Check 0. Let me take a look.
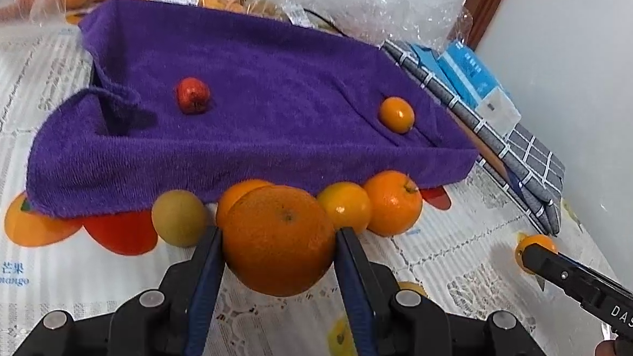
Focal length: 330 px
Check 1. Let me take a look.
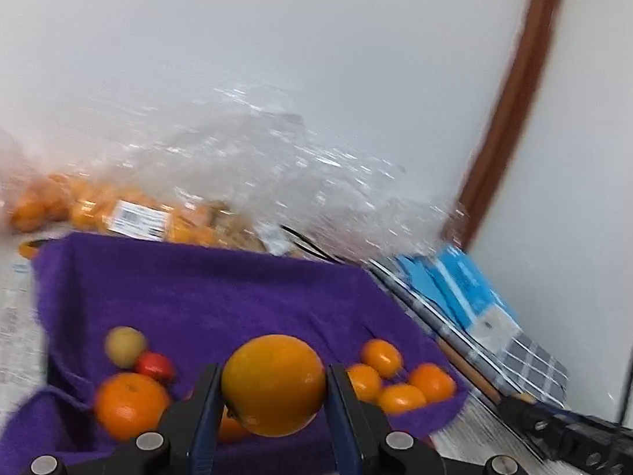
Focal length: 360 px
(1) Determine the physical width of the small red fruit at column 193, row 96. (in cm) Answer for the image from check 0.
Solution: About 2.4cm.
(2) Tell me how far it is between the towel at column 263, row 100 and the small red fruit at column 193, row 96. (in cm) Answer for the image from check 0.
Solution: I get 7.4cm.
